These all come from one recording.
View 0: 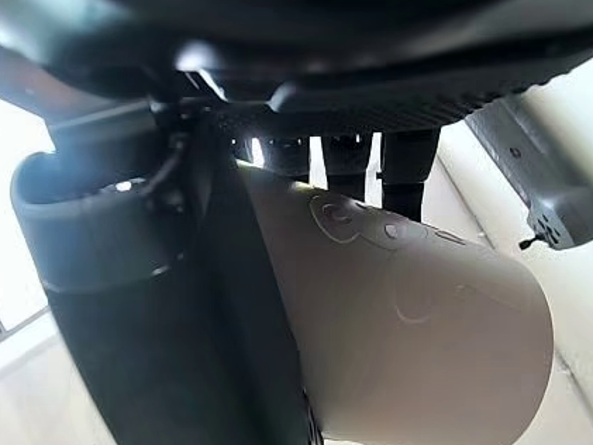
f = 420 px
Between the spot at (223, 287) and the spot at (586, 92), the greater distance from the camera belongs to the spot at (586, 92).
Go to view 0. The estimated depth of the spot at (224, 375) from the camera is 6 centimetres.
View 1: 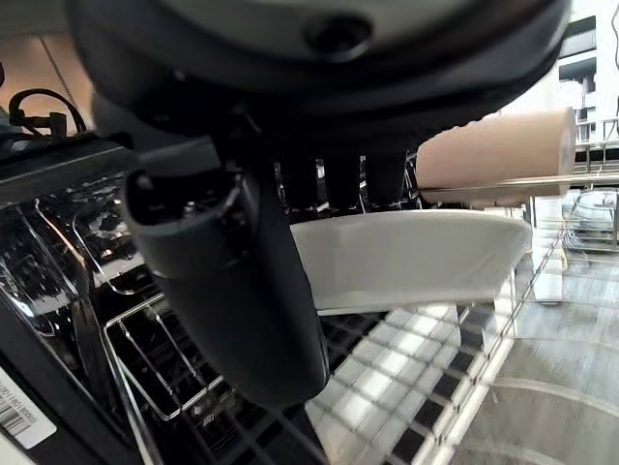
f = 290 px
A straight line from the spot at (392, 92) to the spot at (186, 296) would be 6 centimetres long.
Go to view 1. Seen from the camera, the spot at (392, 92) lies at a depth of 5 centimetres.
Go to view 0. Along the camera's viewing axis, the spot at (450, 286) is 11 centimetres out.
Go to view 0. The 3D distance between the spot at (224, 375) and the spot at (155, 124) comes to 4 centimetres.
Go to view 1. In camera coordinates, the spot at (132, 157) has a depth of 18 centimetres.
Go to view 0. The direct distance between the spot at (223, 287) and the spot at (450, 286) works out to 7 centimetres.
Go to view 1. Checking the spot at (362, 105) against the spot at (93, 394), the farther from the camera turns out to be the spot at (93, 394).
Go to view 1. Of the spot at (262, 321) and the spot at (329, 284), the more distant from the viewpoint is the spot at (329, 284).
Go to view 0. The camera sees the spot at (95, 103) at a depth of 6 centimetres.
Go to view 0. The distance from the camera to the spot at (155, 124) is 6 centimetres.
